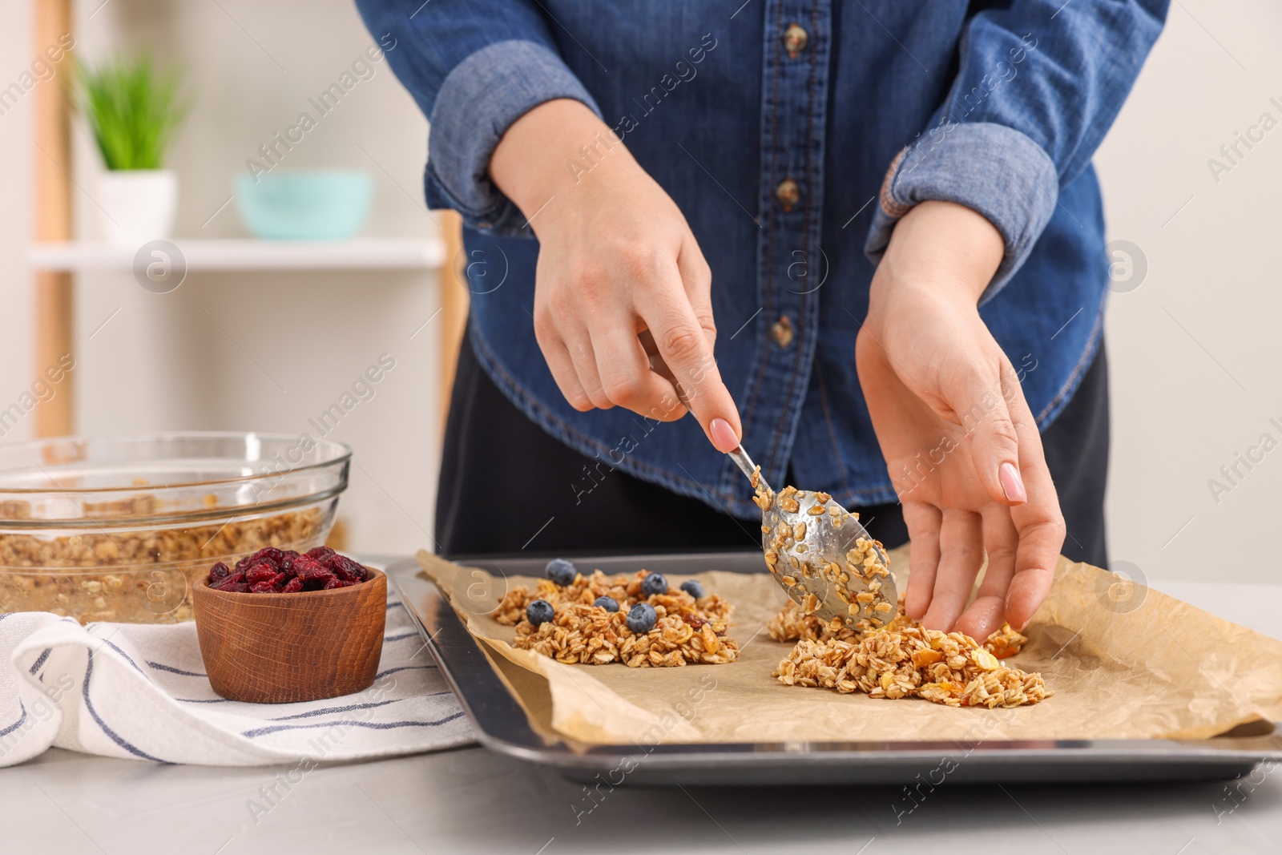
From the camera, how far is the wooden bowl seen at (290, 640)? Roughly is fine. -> The wooden bowl seen at (290, 640) sits about 81 cm away.
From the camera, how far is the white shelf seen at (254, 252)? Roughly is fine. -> The white shelf seen at (254, 252) sits about 159 cm away.
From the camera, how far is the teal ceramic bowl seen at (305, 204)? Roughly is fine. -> The teal ceramic bowl seen at (305, 204) sits about 161 cm away.
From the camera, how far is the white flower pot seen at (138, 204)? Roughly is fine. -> The white flower pot seen at (138, 204) sits about 164 cm away.
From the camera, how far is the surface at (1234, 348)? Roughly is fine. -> The surface at (1234, 348) sits about 163 cm away.
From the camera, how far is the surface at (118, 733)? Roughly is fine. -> The surface at (118, 733) sits about 77 cm away.
